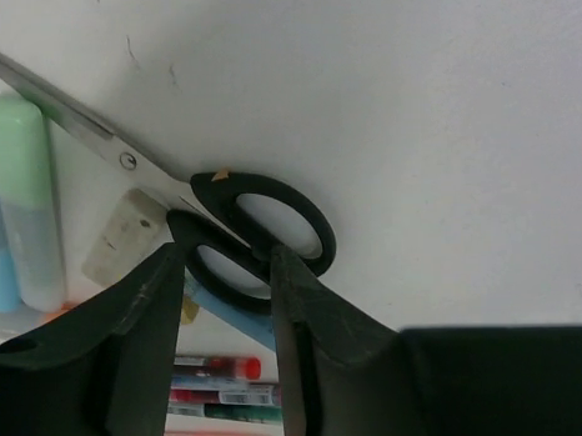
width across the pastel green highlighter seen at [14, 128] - 2.2 cm
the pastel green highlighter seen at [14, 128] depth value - 18.2 cm
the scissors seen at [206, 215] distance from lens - 19.3 cm
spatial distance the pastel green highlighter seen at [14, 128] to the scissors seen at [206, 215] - 7.9 cm
